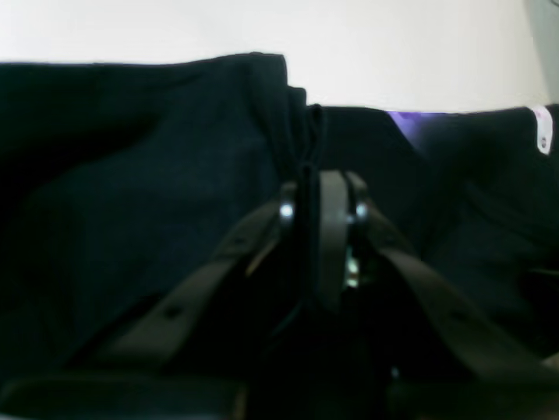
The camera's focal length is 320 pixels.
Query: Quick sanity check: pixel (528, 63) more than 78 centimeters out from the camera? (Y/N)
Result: N
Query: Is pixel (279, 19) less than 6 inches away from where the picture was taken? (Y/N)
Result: N
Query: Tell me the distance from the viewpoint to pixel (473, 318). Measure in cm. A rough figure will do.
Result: ~6 centimeters
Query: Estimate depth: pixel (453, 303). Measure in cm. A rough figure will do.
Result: ~6 centimeters
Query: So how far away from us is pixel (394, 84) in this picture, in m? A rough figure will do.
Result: ~0.25 meters
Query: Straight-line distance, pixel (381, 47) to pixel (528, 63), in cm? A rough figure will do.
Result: ~21 centimeters
